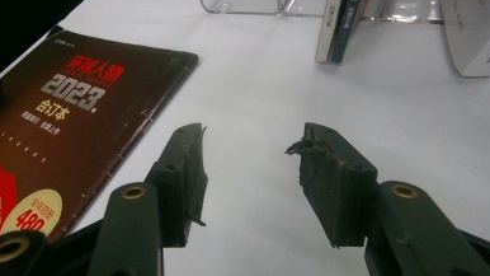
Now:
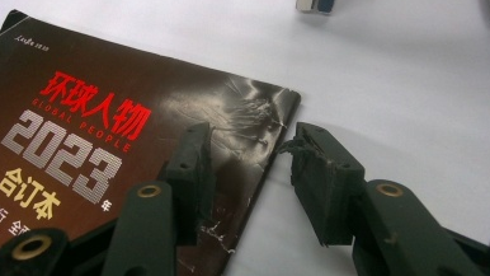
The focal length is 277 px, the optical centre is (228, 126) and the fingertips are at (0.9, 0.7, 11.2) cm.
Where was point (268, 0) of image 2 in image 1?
[293, 54]
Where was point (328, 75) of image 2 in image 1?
[339, 106]
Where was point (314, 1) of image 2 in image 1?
[328, 55]
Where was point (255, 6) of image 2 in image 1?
[284, 59]
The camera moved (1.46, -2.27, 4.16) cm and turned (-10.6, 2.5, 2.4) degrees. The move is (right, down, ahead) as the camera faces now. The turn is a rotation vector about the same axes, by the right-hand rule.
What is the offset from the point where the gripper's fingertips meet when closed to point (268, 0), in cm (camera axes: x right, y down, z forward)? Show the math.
Same point in image 1: (293, 54)
Lens distortion: small
With the camera's turn undone = (293, 54) rotated by (10.6, -2.5, -2.4) degrees = (280, -6)
Shift in x = 280 - 268 = 12 px
Pixels from centre = 280 - 228 = 52 px
Depth = (focal length * move right - pixels from centre * move ahead) / shift = (277 * 1.46 - 52 * 4.16) / 12 = (404.42 - 216.32) / 12 = 188.1 / 12 = 15.7 cm
Right of the camera = (x - centre x) * depth / focal length = (268 - 228) * 15.7 / 277 = 2.3 cm
Down from the camera = (y - centre y) * depth / focal length = (0 - 126) * 15.7 / 277 = -7.1 cm
From the fingertips = (right, down, depth) - fingertips = (2.3, -7.1, 15.7) - (0.9, 0.7, 11.2) = (1.4, -7.8, 4.5) cm
If I closed now, would that point be between the fingertips? no
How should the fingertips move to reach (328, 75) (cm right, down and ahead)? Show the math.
Same point in image 1: (339, 106)
Lens distortion: small
With the camera's turn undone = (339, 106) rotated by (10.6, -2.5, -2.4) degrees = (326, 49)
Shift in y = 49 - 75 = -26 px
Pixels from centre = 49 - 126 = -77 px
Depth = (focal length * move down - pixels from centre * move ahead) / shift = (277 * (-2.27) - (-77) * 4.16) / (-26) = (-628.79 - (-320.32)) / (-26) = -308.47 / (-26) = 11.9 cm
Right of the camera = (x - centre x) * depth / focal length = (328 - 228) * 11.9 / 277 = 4.3 cm
Down from the camera = (y - centre y) * depth / focal length = (75 - 126) * 11.9 / 277 = -2.2 cm
From the fingertips = (right, down, depth) - fingertips = (4.3, -2.2, 11.9) - (0.9, 0.7, 11.2) = (3.4, -2.9, 0.7) cm
If I closed now, would that point be between the fingertips? no
